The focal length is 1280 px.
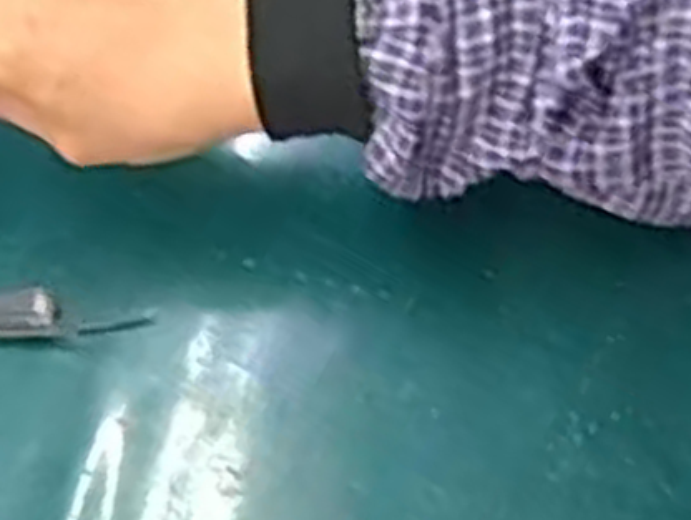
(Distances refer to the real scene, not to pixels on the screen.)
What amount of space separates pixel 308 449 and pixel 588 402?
96 mm

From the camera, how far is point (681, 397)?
16.97 inches

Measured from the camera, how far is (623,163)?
1.321ft

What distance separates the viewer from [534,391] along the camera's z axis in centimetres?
43.4

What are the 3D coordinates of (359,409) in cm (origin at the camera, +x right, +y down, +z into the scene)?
(0.5, 5.1, 43.4)

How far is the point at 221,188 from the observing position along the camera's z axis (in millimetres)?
481

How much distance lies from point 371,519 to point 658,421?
0.334 ft

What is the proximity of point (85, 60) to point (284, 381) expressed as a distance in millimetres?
127

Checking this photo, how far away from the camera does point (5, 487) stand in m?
0.43

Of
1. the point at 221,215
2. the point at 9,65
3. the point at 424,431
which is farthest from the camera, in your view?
the point at 221,215

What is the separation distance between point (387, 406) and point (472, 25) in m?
0.13

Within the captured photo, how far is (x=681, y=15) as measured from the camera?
37.0 cm

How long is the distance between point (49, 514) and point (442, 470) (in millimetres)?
131

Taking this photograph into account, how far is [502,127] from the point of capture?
1.300 feet

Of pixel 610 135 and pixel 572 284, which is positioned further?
pixel 572 284

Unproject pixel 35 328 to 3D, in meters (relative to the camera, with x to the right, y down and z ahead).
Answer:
(-0.109, 0.024, 0.446)

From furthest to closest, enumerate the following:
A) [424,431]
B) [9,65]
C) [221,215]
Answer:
[221,215], [424,431], [9,65]

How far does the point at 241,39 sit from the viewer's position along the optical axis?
39.5 cm

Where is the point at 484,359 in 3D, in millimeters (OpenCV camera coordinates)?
(48, 34, 440)

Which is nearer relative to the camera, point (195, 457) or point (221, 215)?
point (195, 457)

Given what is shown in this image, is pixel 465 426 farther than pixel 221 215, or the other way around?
pixel 221 215

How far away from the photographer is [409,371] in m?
0.44
